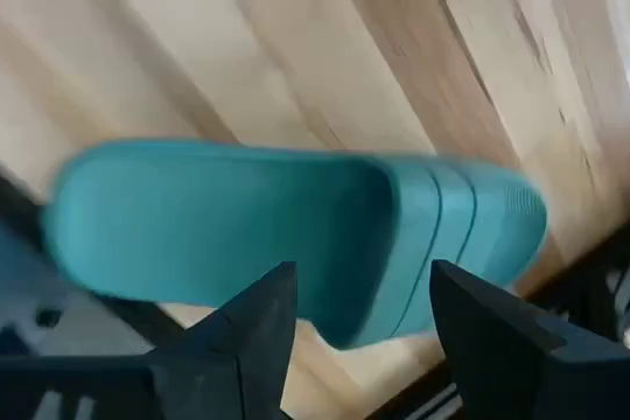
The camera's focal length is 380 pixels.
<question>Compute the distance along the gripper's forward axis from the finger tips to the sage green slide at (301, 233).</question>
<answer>92 millimetres</answer>
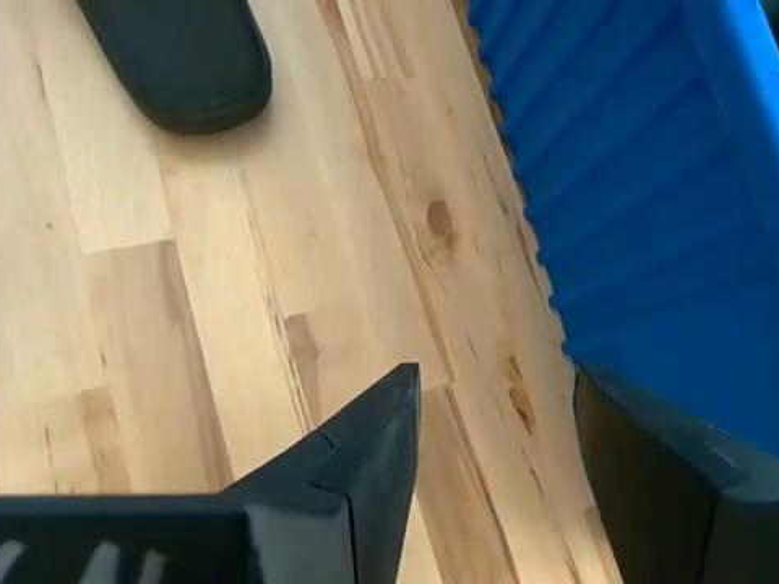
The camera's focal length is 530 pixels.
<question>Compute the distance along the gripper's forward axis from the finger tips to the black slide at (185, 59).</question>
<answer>222 millimetres</answer>
